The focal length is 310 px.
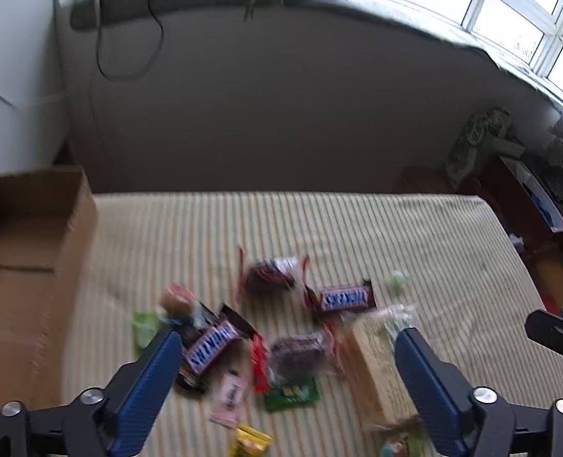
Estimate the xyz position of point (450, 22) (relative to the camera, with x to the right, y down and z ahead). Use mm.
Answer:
(834, -1055, 1151)

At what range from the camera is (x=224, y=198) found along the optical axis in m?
0.363

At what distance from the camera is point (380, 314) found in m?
0.260

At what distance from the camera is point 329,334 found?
0.267 m

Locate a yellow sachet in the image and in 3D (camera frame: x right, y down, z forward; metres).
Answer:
[246, 454], at (-0.028, 0.172, 0.193)

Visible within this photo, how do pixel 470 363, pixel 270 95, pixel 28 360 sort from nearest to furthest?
pixel 28 360, pixel 470 363, pixel 270 95

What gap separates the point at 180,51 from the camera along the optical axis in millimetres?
540

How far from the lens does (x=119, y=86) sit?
0.561m

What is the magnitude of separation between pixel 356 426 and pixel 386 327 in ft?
0.304

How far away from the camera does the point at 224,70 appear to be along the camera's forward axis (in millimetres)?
594

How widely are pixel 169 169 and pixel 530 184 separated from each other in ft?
3.484

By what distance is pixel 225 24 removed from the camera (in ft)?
1.692

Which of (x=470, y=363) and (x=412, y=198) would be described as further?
(x=412, y=198)

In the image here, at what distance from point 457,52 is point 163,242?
78.2 centimetres

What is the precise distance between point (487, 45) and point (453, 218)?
1.274m

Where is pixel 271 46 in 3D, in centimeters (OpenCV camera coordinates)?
(-2.1, -37.6, 56.9)

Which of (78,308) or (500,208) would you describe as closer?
(78,308)

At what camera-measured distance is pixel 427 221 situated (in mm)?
401
